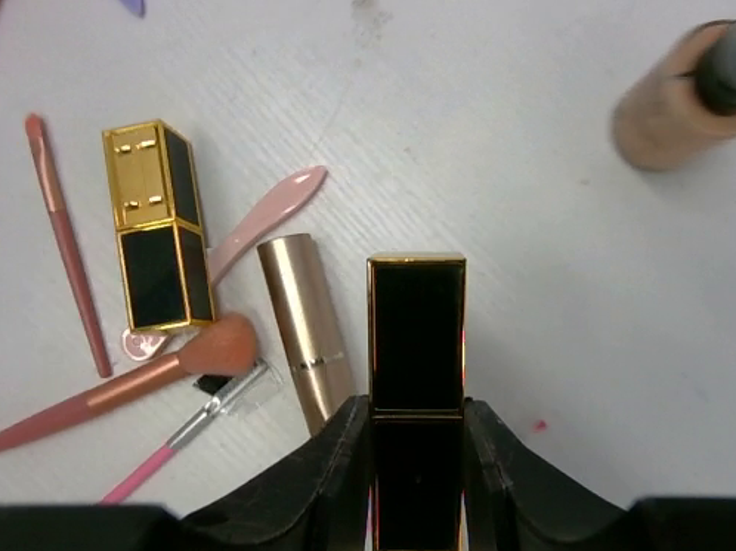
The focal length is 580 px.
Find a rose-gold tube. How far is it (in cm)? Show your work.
Position in the image: (303, 331)
Edges: (281, 340), (338, 324)
Span in the image = √((338 - 281)² + (340 - 324)²) = 59 px
Real span ≈ 2.2 cm
Depth = focal length × real span / span in the image = 580 × 2.2 / 59 = 21.6 cm
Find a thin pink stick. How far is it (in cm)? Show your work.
Position in the image: (67, 250)
Edges: (32, 114), (103, 377)
Span in the image = √((103 - 32)² + (377 - 114)²) = 272 px
Real span ≈ 10.6 cm
Depth = focal length × real span / span in the image = 580 × 10.6 / 272 = 22.6 cm
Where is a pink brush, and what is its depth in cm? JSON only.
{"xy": [126, 398], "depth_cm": 22.5}
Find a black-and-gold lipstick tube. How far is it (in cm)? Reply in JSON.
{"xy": [417, 324], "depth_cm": 13.4}
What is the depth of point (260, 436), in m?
0.233
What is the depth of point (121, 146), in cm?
20.5
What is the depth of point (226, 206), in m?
0.227
